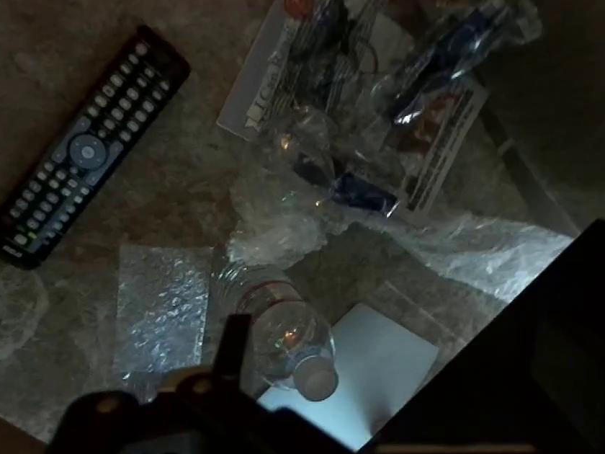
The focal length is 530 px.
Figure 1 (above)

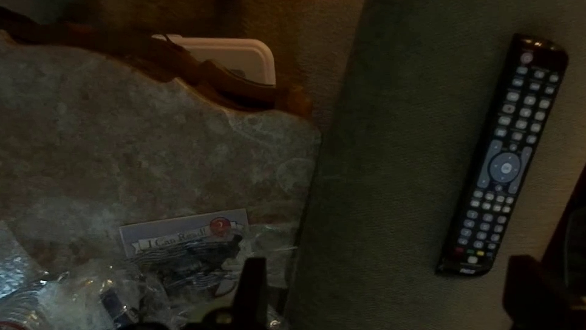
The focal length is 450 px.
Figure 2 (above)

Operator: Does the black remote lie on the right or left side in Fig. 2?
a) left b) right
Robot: b)
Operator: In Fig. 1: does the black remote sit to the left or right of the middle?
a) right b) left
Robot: b)
